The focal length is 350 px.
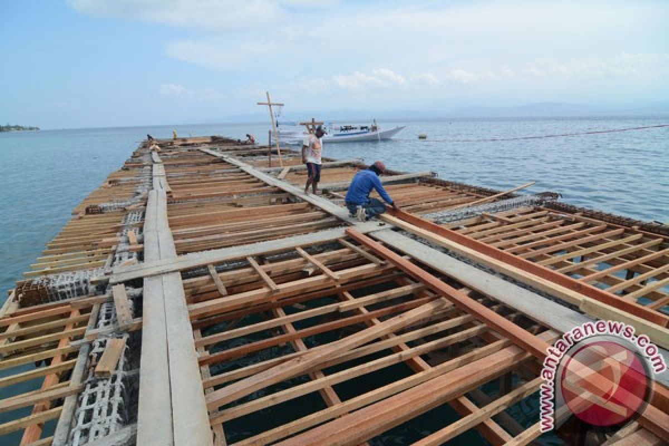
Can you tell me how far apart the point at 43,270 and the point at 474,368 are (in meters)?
6.50

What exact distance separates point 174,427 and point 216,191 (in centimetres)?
923

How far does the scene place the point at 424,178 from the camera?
1305cm

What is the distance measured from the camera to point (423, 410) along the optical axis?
2.97 metres

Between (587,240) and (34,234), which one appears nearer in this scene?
(587,240)

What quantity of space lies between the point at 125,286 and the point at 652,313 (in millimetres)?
6622

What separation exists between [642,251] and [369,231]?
5.23m

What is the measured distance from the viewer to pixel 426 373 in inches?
132

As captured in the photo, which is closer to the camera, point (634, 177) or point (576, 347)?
point (576, 347)

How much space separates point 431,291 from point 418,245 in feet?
4.76

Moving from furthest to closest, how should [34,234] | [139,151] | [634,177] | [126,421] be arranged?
[139,151] > [634,177] > [34,234] > [126,421]

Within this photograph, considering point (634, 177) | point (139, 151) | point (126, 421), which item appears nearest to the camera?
point (126, 421)

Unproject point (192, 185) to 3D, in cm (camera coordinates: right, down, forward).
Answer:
(-523, -138, 1283)

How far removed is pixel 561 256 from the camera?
6.18m

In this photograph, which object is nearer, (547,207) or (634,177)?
(547,207)

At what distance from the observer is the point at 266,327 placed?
13.8ft

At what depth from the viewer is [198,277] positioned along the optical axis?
17.8 feet

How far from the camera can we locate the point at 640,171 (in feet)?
85.5

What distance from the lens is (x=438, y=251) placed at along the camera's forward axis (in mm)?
5996

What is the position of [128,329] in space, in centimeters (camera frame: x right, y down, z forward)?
(-240, 124, 406)

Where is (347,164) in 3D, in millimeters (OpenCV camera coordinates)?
(609, -2854, 16953)

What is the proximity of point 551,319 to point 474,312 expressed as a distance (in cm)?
86

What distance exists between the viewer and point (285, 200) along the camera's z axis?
10.6m
